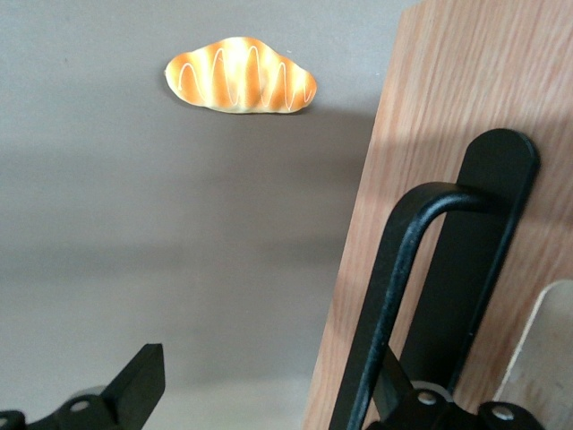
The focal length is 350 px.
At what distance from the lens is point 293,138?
0.356 meters

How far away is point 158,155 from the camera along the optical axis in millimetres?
327

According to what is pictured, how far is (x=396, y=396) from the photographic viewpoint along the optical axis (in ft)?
0.366

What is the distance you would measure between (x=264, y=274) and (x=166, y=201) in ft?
0.440

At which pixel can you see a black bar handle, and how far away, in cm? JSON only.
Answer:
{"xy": [387, 288], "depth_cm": 11.1}

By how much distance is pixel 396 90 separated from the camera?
0.578 ft

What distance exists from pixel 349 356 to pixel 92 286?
31.3 cm

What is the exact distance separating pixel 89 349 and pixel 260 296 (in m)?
0.190

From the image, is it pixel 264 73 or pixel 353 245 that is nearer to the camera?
pixel 353 245

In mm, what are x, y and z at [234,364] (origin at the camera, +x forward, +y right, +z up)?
(424, -68, -176)

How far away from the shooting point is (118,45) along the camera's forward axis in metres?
0.292

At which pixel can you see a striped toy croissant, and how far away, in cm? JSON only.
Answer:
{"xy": [241, 75], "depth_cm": 29.4}

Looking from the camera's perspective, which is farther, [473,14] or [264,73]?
[264,73]

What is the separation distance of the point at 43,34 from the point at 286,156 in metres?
0.227

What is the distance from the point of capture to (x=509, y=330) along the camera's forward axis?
0.112 metres

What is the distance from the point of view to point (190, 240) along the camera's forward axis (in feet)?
1.185

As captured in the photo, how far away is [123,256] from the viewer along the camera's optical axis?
34.9 centimetres

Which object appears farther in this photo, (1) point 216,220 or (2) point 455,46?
(1) point 216,220

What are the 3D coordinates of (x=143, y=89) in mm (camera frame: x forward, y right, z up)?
(307, -129, 116)
